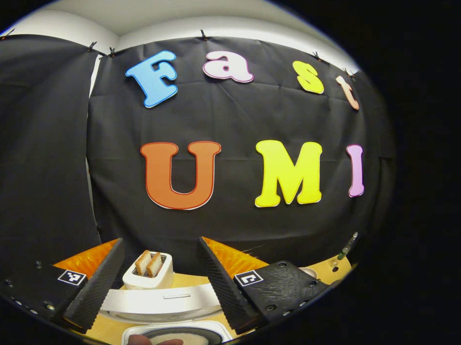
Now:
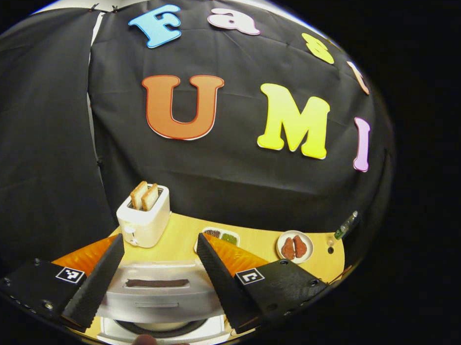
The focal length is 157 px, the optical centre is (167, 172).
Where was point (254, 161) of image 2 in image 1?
[253, 220]
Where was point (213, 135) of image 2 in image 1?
[212, 202]
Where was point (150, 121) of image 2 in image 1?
[150, 192]
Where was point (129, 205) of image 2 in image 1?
[134, 271]
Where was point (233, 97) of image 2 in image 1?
[229, 162]
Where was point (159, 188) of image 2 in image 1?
[163, 256]
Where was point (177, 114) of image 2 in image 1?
[177, 185]
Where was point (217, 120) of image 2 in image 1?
[216, 188]
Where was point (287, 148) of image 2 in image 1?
[283, 202]
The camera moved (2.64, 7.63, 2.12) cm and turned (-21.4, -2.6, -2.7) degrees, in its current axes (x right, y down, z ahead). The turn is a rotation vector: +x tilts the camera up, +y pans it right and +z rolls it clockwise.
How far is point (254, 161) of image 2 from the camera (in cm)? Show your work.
In image 1: (253, 220)
Lens distortion: too large to triangulate
Depth ~ 51.6 cm
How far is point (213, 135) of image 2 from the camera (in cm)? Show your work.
In image 1: (212, 202)
Lens distortion: too large to triangulate
Depth ~ 52.7 cm
